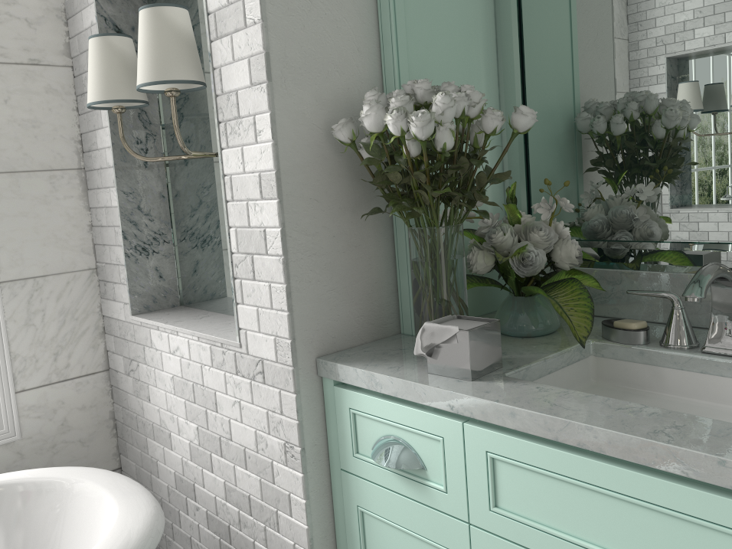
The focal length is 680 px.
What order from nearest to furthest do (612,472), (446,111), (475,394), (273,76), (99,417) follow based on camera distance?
(612,472) < (475,394) < (446,111) < (273,76) < (99,417)

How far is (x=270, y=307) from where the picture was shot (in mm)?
1658

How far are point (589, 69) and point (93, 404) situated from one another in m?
2.04

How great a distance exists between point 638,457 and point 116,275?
186 centimetres

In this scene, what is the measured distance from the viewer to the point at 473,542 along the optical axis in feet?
4.50

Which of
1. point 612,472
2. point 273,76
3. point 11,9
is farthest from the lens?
point 11,9

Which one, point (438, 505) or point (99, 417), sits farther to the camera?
point (99, 417)

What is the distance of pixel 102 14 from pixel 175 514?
5.46 ft

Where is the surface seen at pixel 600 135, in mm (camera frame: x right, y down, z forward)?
(624, -371, 1798)

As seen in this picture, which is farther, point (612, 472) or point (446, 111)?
point (446, 111)

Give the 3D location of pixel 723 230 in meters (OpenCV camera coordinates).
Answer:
(0.85, -0.10, 1.61)

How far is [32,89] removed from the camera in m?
2.31

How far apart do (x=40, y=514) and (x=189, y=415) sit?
1.65 feet

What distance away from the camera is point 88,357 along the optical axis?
2.50 metres

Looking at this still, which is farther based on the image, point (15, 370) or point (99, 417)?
point (99, 417)

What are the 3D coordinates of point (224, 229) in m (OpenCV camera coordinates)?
(-0.44, -0.14, 2.13)

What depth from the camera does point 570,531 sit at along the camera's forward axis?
1200 mm

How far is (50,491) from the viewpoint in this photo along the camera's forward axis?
6.62 feet

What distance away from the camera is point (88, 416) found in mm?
2513

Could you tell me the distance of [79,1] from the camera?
2262 mm

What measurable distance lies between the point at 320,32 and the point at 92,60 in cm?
80

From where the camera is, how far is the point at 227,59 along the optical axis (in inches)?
64.4

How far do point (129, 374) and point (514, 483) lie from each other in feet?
5.20
